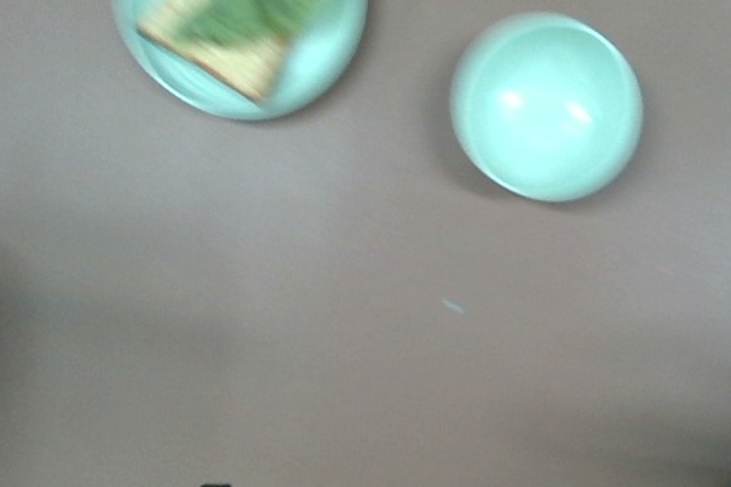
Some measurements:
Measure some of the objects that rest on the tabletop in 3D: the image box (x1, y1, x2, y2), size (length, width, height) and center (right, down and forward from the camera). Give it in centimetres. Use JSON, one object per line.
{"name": "mint green bowl", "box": [451, 13, 643, 202], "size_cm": [15.3, 13.5, 4.0], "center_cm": [14.3, -10.9, 49.6]}

